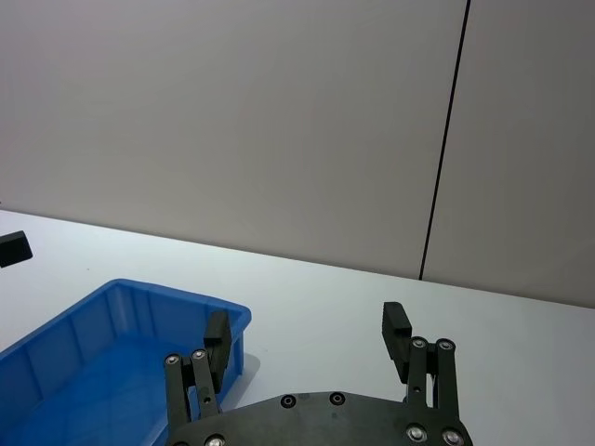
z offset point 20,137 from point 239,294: 0.190 m
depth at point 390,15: 0.457 m
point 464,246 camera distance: 0.532 m
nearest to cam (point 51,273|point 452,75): point 452,75
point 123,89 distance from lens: 0.610 m
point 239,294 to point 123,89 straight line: 0.396 m
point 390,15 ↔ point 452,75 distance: 0.109 m
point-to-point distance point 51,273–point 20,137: 0.335 m
